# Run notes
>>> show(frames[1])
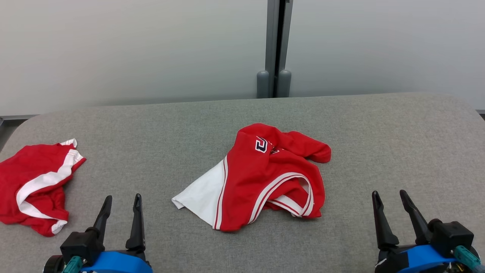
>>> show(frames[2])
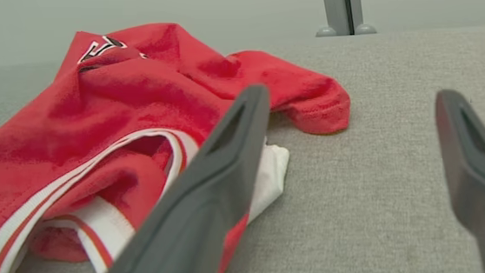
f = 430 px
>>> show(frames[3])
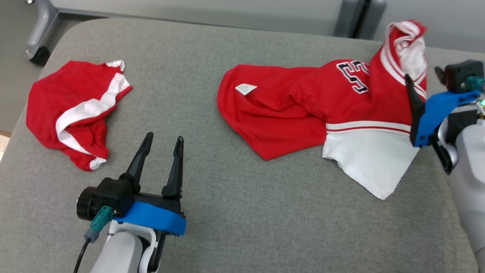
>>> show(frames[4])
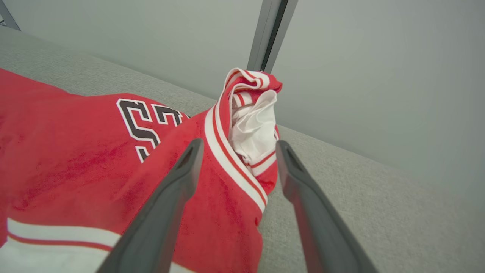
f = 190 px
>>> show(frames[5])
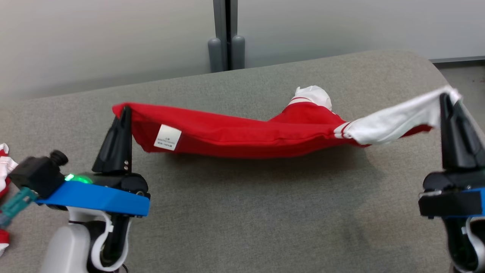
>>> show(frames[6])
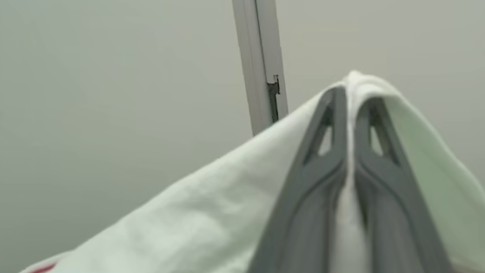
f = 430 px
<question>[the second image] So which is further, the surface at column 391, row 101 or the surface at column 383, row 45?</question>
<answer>the surface at column 383, row 45</answer>
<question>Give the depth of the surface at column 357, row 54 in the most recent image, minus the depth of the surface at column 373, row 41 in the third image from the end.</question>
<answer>321mm</answer>
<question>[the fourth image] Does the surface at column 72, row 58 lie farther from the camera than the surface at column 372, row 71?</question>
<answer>no</answer>
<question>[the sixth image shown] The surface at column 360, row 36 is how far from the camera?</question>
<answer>655mm</answer>
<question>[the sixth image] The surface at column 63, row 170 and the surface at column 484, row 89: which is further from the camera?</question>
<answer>the surface at column 63, row 170</answer>
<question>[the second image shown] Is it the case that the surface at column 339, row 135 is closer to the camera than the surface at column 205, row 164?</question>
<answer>no</answer>
